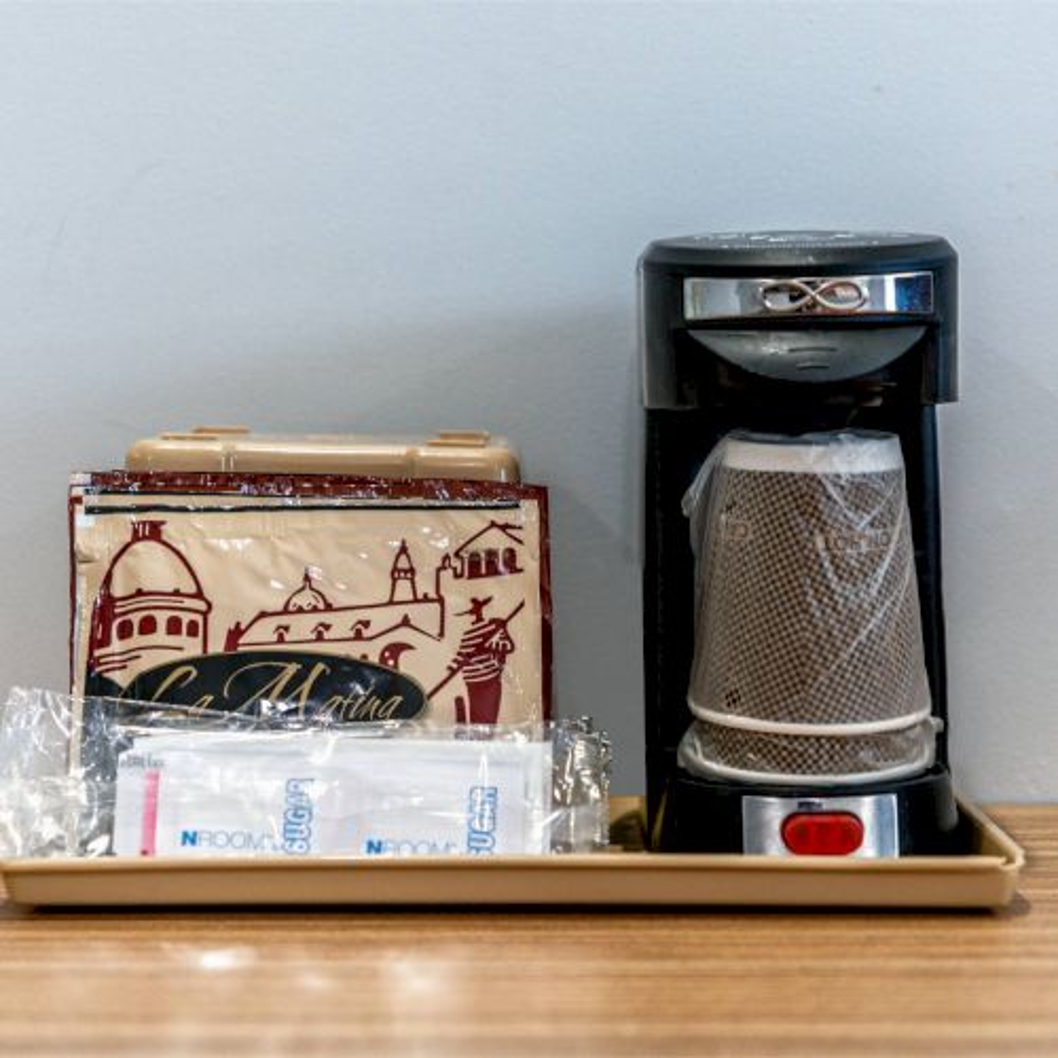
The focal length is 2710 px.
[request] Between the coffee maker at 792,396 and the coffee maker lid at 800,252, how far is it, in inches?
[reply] Roughly 2.0 inches.
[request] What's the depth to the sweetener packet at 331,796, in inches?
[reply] 37.5 inches or so.
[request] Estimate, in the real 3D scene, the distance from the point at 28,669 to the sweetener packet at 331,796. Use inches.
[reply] Straight line: 8.0 inches.
